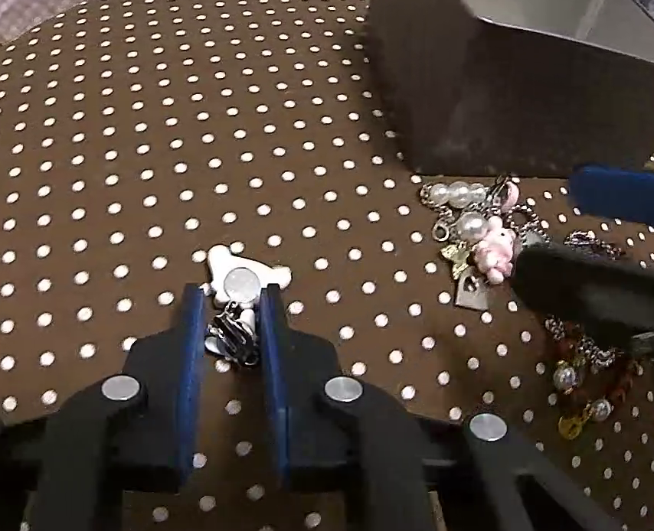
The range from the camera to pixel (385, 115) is 18.8cm.
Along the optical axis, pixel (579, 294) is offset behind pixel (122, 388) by 2.1cm.
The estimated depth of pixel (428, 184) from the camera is 16.7cm.
